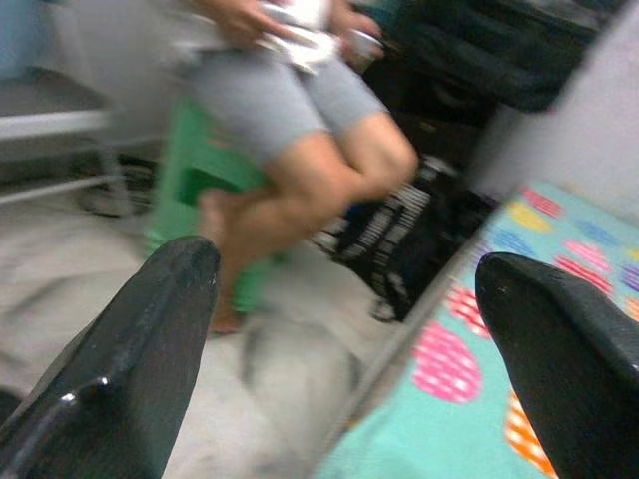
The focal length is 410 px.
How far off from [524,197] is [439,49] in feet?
1.476

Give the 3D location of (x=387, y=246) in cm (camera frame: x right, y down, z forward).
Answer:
(19.6, 1.6, 123.5)

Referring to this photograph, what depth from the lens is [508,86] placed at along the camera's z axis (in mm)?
1001

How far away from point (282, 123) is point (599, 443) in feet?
2.483

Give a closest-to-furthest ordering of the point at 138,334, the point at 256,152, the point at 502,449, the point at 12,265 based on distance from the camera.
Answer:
the point at 138,334 → the point at 502,449 → the point at 256,152 → the point at 12,265

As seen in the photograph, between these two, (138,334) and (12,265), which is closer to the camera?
(138,334)

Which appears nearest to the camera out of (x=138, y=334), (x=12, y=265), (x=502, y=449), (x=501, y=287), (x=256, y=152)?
(x=138, y=334)

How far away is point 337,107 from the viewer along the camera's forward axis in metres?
0.813

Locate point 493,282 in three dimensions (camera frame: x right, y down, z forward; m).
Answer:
(0.039, 0.010, 0.094)

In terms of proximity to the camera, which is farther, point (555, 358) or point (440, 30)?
point (440, 30)

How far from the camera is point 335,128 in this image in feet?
2.723

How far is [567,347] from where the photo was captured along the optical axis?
0.069 metres

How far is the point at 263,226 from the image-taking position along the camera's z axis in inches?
33.43

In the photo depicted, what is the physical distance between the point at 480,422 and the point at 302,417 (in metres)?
0.555

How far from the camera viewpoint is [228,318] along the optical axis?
1.037 metres

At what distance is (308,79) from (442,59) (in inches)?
17.54

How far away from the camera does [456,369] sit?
1.643 ft

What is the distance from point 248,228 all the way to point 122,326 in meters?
0.819

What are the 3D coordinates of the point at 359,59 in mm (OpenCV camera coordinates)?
(79, -401, 884)

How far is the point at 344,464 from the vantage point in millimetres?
355

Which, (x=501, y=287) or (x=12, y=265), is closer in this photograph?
(x=501, y=287)

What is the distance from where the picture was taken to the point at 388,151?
0.815 meters

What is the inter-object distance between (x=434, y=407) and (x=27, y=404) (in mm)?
448
